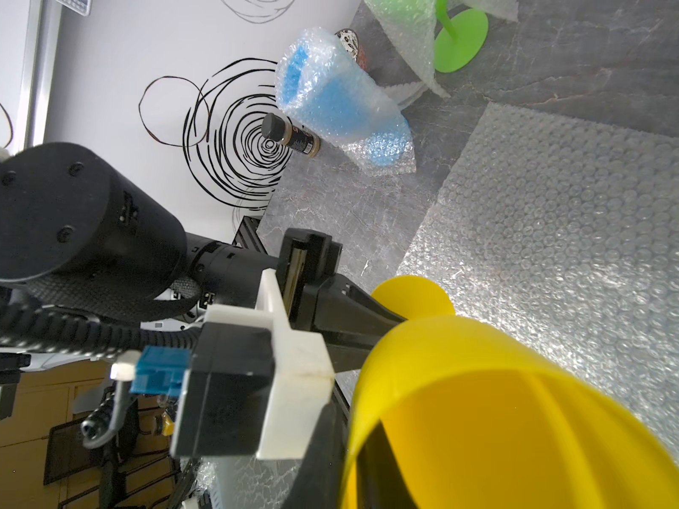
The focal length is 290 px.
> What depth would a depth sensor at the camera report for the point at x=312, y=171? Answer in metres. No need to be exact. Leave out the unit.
0.57
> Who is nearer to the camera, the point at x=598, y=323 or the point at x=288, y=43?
point at x=598, y=323
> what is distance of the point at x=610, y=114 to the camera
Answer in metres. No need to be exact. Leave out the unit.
0.25
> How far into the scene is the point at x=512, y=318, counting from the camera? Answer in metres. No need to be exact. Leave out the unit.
0.29
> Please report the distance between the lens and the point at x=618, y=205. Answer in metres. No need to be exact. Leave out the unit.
0.24
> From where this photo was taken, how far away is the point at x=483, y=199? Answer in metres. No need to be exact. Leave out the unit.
0.32
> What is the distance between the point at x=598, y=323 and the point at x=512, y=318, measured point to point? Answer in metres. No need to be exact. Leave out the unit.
0.07
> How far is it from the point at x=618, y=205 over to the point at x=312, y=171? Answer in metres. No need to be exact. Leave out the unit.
0.46
